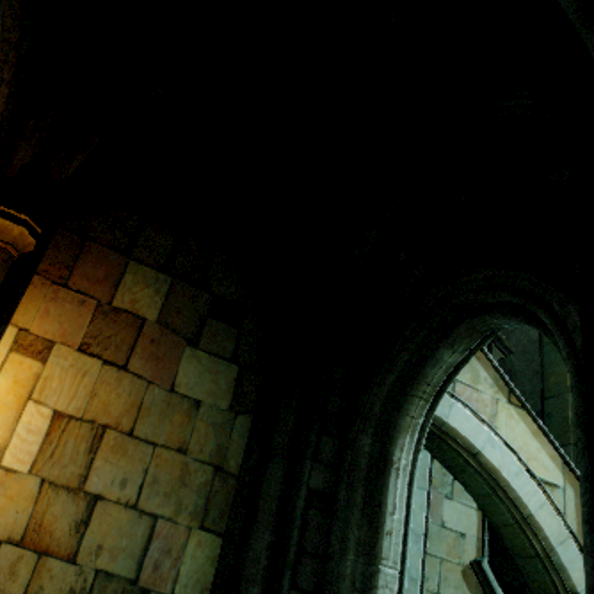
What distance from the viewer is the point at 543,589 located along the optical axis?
782 centimetres

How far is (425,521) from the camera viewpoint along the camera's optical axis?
1201 cm

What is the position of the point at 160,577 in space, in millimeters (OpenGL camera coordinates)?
(-1512, -3078, -5966)

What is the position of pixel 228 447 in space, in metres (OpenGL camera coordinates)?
(-0.89, -1.89, -6.97)

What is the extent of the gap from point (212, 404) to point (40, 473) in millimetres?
2215

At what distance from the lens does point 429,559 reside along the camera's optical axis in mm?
11715

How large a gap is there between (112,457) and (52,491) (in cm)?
74

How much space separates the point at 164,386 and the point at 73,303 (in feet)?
5.05

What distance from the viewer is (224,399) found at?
7212mm

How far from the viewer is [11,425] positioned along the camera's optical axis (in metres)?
5.85

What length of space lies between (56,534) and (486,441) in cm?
559

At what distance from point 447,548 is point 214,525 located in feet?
23.8

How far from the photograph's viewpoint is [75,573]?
5.57 metres

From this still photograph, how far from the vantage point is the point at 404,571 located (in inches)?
246

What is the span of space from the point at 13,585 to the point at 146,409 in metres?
2.30

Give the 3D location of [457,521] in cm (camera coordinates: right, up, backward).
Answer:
(328, -478, -1242)

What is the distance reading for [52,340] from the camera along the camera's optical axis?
21.2 feet

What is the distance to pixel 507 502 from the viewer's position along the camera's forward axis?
7898 mm
